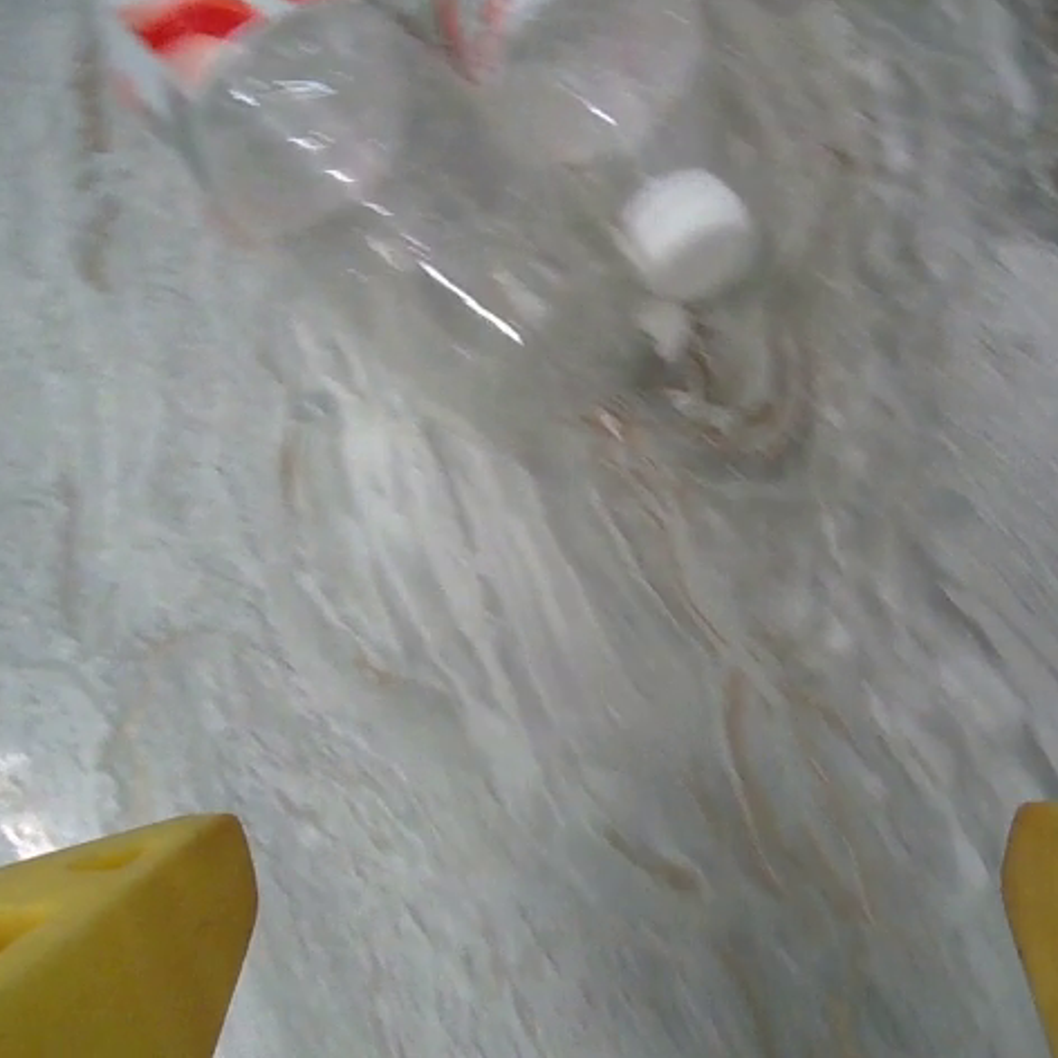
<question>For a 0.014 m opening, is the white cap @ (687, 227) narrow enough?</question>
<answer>no</answer>
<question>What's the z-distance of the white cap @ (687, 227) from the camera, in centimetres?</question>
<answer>I'd estimate 21.5 cm.</answer>
